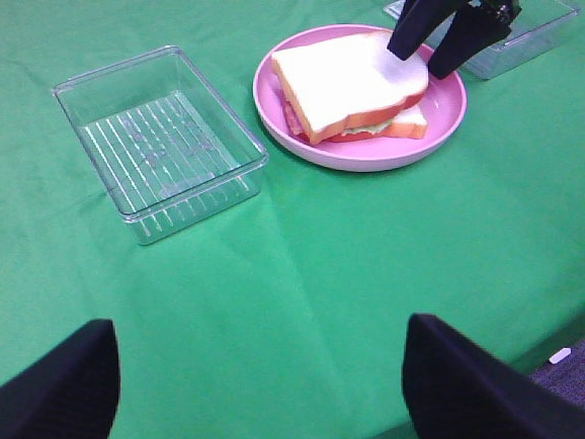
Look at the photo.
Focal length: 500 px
fingers -> the sandwich near (342, 76): lateral, vertical, depth, in inches?
3.4 in right, 1.2 in up, 15.8 in forward
